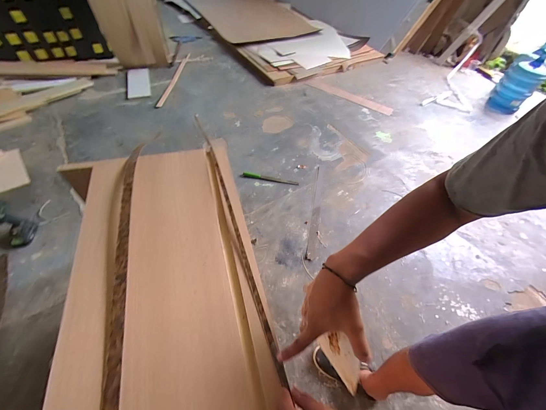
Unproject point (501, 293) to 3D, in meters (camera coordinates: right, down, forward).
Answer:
(1.151, 0.446, 1.222)

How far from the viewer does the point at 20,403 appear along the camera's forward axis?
0.89 meters

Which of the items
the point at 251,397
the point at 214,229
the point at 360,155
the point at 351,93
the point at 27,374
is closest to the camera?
the point at 251,397

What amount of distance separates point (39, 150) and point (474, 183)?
2070 mm

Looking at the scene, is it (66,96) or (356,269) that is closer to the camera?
(356,269)

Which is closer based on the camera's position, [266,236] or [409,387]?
[409,387]

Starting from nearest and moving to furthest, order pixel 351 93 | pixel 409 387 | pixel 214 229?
pixel 214 229
pixel 409 387
pixel 351 93

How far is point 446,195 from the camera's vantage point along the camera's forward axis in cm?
33.8

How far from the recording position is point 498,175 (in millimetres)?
280

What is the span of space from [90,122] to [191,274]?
5.888ft

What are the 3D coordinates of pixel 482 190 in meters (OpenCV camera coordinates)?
(0.256, -0.017, 0.296)

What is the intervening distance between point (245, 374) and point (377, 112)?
2.34 m

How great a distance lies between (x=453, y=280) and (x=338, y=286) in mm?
1258

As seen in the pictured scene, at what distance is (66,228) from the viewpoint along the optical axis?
1.33 metres

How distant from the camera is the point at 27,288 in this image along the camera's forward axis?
1061 mm

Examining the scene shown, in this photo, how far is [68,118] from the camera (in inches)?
66.67

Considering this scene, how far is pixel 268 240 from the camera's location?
4.195 feet

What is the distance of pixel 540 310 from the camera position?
417 mm

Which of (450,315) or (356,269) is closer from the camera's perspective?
(356,269)

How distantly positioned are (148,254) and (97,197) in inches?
7.99

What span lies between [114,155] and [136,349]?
5.026ft

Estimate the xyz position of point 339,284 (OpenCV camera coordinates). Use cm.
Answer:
(9.3, 11.1, 33.8)

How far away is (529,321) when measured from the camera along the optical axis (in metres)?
0.41
